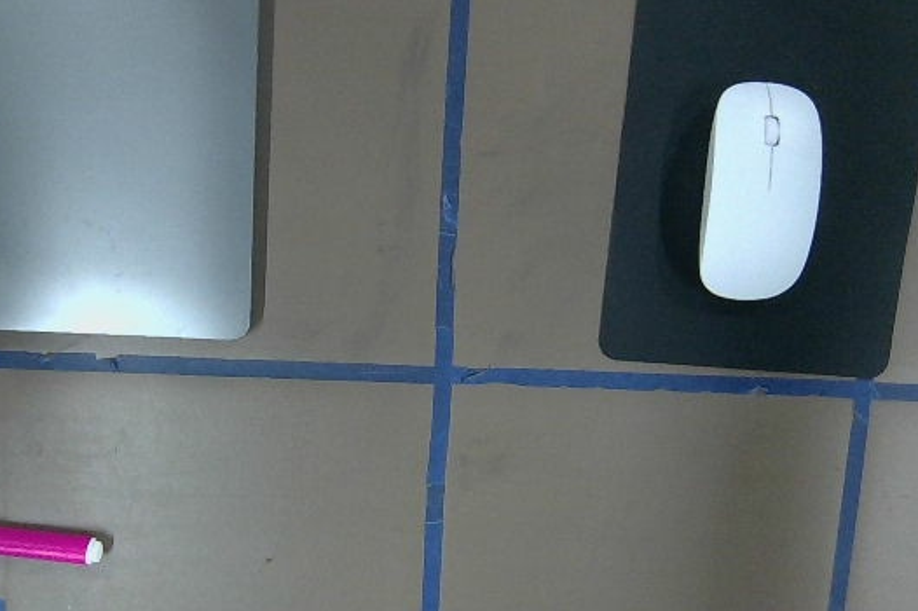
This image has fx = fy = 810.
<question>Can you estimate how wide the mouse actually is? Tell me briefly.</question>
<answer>Best guess: 60 millimeters.</answer>
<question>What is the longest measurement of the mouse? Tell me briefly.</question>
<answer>It's about 110 millimeters long.</answer>
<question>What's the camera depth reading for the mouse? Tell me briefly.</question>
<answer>The depth is 412 millimeters.</answer>
